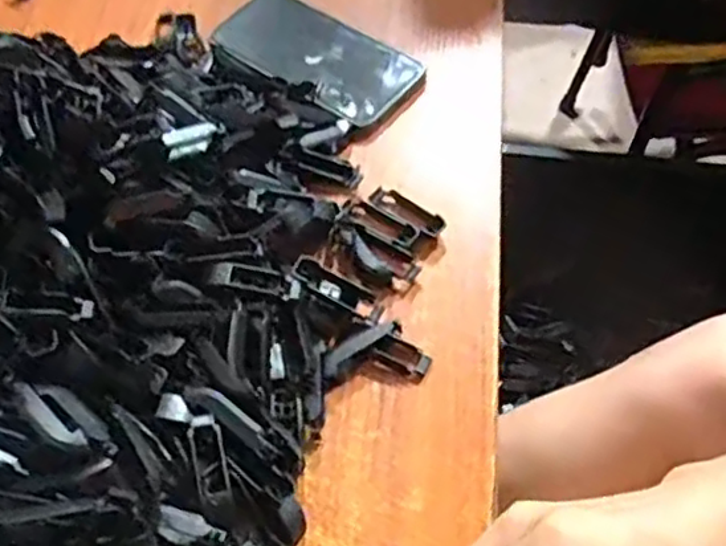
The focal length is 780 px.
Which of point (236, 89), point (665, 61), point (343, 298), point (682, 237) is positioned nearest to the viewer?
point (343, 298)

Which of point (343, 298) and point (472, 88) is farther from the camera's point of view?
point (472, 88)

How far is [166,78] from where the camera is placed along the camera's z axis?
51.5 centimetres

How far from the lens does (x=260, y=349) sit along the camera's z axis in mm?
424

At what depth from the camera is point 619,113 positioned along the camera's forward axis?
1274 mm

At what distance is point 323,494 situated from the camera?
1.356 feet

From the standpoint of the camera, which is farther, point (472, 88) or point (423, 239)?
point (472, 88)

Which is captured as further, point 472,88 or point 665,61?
point 665,61

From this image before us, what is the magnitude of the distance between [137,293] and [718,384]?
34.1cm

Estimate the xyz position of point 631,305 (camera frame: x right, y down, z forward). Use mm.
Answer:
(342, 41, 998)

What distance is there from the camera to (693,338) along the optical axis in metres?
0.489

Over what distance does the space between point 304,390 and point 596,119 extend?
1.013 m

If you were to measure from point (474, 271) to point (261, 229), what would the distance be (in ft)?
0.432

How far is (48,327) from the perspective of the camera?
387 millimetres

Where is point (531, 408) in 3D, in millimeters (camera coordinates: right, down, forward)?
(118, 95, 549)

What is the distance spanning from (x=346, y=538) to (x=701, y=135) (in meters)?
0.695

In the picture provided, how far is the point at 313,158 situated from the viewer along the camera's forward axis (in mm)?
523

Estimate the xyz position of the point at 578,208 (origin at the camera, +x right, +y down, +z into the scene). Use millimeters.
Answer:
(262, -78, 949)

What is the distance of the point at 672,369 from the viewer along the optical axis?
48.8 centimetres

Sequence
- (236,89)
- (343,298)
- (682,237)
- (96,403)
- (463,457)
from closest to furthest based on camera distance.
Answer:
(96,403) → (463,457) → (343,298) → (236,89) → (682,237)

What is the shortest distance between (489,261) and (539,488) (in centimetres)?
15.3

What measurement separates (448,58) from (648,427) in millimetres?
294

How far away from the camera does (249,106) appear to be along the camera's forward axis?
517 millimetres
